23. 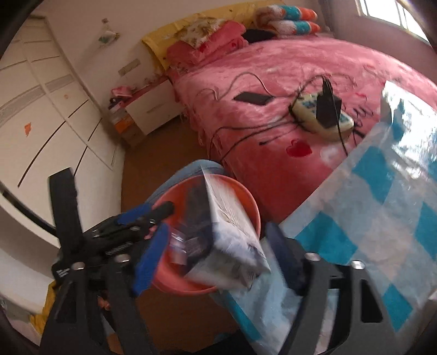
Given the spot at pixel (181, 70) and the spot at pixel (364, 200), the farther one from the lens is the spot at pixel (181, 70).
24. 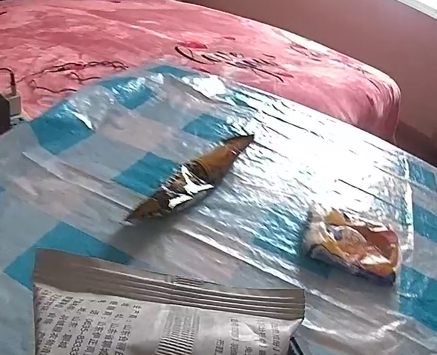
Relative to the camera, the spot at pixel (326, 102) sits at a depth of 83.1 cm.
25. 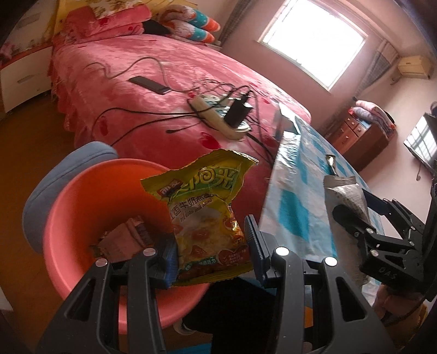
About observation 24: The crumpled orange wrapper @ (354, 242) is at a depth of 25.2 cm.
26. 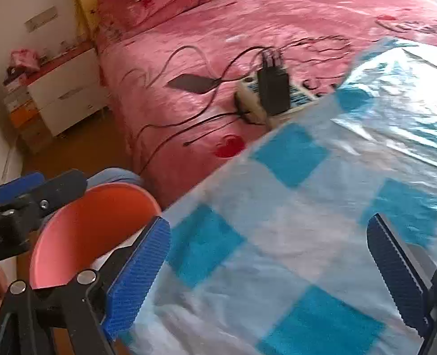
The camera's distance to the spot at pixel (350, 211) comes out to 18.5 cm.
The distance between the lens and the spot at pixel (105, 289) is 7.8 cm.
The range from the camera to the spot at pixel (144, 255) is 9.9 cm.
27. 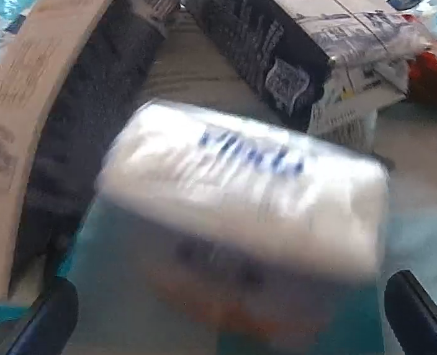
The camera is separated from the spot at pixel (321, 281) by 5.9 cm.
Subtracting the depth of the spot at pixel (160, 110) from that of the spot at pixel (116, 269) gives 5.8 cm.
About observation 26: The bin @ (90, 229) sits 40.7 cm from the camera.
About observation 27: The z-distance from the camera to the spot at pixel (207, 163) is 6.6 cm.
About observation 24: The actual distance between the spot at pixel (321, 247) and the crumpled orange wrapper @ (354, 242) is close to 3.1 cm.
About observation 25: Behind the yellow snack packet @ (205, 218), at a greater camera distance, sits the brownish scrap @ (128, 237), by 18.6 cm.
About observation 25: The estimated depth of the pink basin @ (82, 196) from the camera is 16.9 cm.
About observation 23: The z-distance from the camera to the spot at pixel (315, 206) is 14.3 cm.
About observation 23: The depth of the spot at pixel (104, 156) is 126.1 cm.
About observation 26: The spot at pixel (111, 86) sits 107.8 cm from the camera.
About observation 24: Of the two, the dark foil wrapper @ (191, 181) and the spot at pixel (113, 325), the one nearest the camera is the spot at pixel (113, 325).
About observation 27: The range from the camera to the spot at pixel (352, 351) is 11.1 cm.
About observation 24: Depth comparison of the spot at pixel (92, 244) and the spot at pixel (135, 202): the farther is the spot at pixel (135, 202).
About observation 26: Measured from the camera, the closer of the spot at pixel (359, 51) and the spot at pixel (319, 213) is the spot at pixel (319, 213).
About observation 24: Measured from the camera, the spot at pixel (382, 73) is 147.4 cm away.
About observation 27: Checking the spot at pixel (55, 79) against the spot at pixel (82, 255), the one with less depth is the spot at pixel (55, 79).
